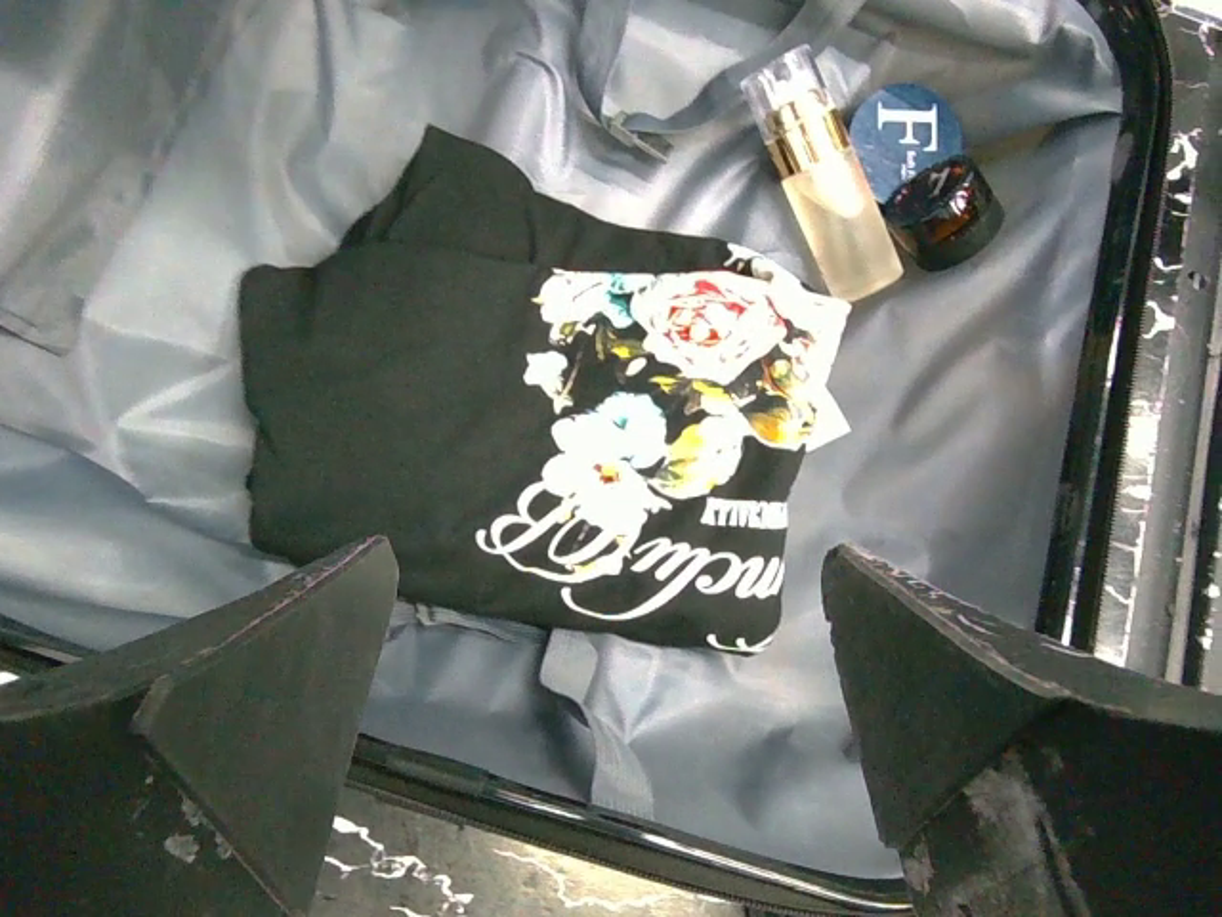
<question>In the sentence 'the blue lid is ___ than the black garment at (464, 400)', which word makes the sentence true, smaller or bigger?</question>
<answer>Smaller</answer>
<question>Is the statement that the blue lid outsizes the black garment at (464, 400) in real life untrue?</question>
<answer>Yes</answer>
